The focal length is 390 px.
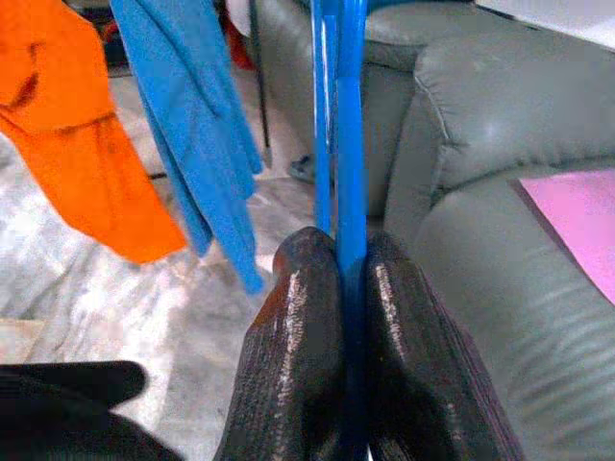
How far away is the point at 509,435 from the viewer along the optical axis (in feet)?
0.178

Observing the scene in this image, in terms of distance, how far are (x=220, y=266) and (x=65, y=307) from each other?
341mm

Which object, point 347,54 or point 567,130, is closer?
point 347,54

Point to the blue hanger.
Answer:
(339,115)

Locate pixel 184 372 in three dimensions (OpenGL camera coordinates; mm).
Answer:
(-248, -291, -772)

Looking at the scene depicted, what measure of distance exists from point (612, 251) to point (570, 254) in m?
0.068

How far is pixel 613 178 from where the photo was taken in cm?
64.8

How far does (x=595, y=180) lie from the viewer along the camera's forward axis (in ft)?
2.049

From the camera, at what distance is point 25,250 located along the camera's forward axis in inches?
36.33

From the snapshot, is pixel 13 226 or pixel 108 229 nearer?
pixel 108 229

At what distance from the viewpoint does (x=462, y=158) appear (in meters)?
0.574

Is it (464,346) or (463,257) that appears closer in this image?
(464,346)

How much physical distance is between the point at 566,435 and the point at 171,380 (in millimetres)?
653

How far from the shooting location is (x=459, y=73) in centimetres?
59.1

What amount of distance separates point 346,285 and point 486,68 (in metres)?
0.626

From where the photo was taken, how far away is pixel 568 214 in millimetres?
547

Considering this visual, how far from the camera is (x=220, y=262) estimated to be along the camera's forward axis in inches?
37.67

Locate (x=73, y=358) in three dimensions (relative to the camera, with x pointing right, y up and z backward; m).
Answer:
(-0.470, -0.265, -0.771)
